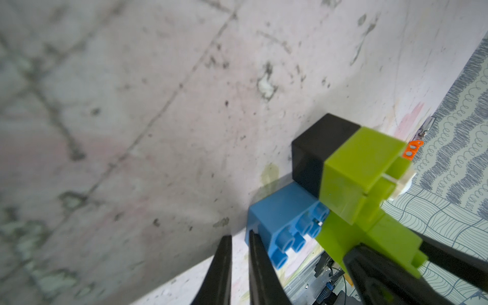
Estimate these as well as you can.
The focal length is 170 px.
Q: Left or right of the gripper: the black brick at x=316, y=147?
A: Right, I think.
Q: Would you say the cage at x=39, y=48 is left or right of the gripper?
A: I don't see the cage anywhere in the frame.
